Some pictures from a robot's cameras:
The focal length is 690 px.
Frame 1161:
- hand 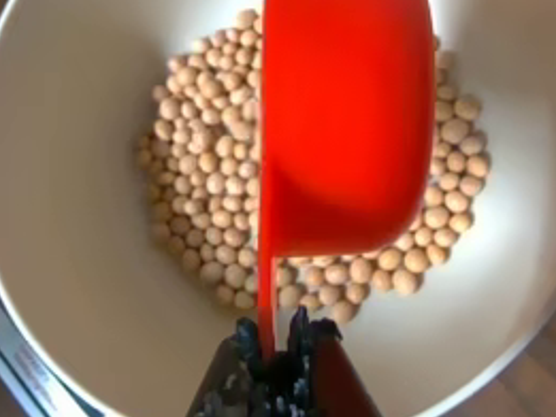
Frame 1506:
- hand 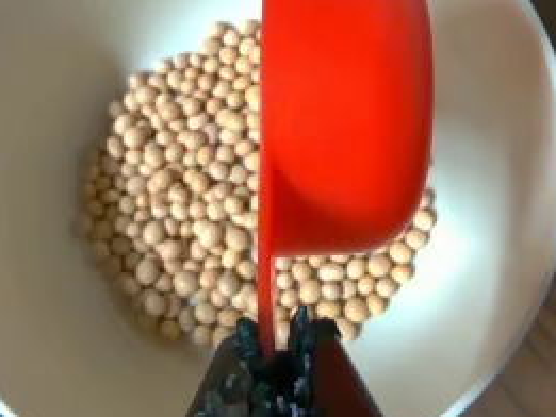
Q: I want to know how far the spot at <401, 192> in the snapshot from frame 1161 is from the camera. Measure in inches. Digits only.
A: 4
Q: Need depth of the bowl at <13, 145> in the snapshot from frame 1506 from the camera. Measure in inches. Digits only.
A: 8
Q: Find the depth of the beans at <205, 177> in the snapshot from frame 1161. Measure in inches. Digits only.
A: 9
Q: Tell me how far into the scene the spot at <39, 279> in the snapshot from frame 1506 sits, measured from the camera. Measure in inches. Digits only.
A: 8
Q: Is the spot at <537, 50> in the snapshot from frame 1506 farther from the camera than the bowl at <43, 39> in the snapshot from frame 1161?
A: no
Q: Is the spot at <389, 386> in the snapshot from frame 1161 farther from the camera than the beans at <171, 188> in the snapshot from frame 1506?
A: no
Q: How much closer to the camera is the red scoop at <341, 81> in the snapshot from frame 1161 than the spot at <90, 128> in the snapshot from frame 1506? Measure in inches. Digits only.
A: 5
